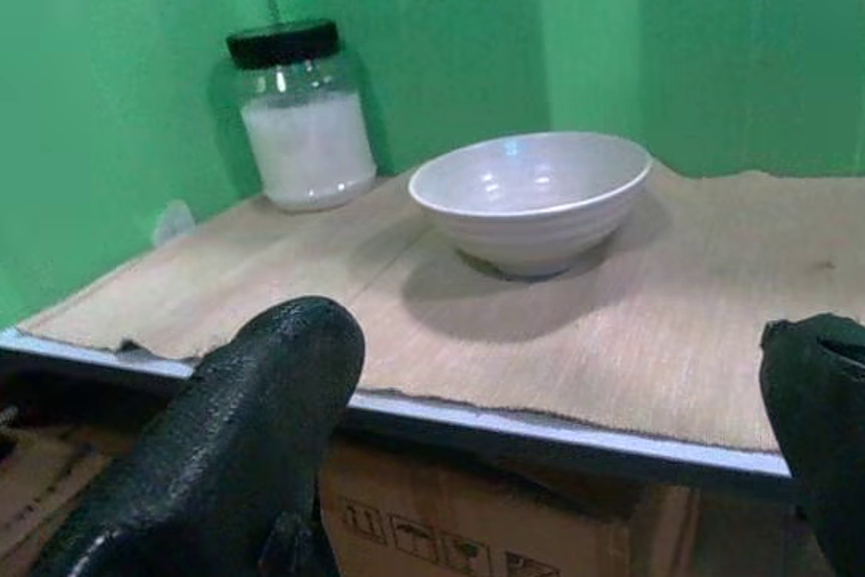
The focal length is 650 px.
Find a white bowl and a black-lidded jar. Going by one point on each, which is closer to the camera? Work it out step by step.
White bowl: pixel (531, 195), depth ≈ 46.8 cm
Black-lidded jar: pixel (306, 112), depth ≈ 54.4 cm
Depths: 46.8 < 54.4
Closer: white bowl
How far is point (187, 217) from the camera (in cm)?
55.7
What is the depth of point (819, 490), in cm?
8.4
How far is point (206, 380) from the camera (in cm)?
7.3
